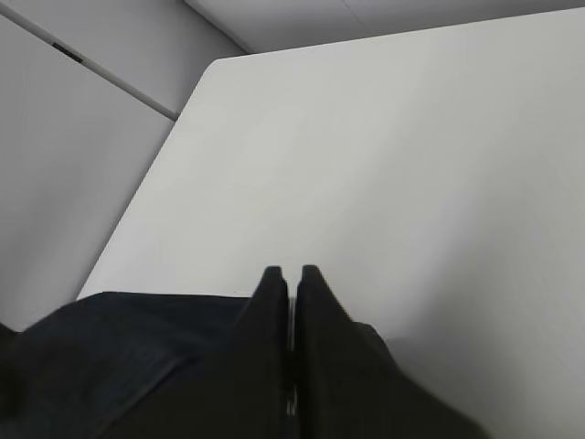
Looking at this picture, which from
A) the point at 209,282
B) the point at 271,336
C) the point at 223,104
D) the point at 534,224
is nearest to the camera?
the point at 271,336

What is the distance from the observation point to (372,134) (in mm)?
384

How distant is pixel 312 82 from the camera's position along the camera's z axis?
49.3 cm

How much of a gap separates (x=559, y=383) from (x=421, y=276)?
0.097 meters

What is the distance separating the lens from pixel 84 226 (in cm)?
72.9

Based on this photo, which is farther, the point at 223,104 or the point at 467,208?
the point at 223,104

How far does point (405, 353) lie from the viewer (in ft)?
0.901

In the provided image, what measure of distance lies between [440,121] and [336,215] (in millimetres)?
109

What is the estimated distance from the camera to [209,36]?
2.688ft

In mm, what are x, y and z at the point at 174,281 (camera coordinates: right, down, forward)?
(-140, 91, 524)

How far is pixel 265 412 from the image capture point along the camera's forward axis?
0.060 metres

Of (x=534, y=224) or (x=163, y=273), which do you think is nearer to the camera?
(x=534, y=224)

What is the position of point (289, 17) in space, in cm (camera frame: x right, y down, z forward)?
(-0.7, -25.5, 62.1)

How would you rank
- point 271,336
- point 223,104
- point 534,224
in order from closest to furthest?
point 271,336 → point 534,224 → point 223,104

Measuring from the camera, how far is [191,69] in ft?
2.624

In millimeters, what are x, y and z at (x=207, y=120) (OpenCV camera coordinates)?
(-127, -122, 661)

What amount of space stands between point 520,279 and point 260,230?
0.823 ft

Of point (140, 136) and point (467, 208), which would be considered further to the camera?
point (140, 136)

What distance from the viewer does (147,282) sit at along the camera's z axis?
57.3cm

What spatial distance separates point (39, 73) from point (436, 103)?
0.587m

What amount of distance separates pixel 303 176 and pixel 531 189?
0.694 ft

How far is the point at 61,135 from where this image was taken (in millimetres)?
691

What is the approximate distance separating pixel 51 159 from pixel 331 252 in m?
0.528
